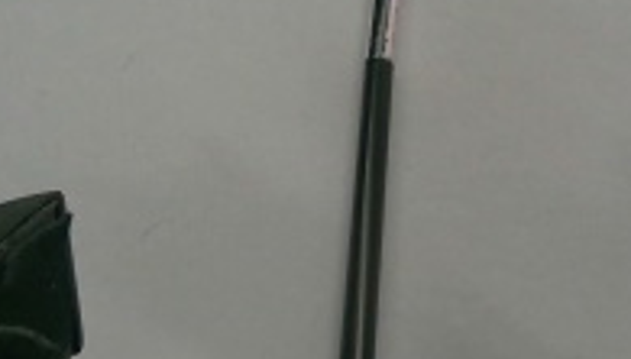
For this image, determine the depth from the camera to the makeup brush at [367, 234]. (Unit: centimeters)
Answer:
16.1
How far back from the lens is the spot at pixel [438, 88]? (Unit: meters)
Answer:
0.176
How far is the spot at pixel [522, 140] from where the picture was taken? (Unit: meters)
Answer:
0.166
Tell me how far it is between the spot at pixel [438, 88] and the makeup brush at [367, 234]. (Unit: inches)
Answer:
1.7
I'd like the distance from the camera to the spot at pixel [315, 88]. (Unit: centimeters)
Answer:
18.0
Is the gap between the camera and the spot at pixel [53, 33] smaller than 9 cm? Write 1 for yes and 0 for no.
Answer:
0
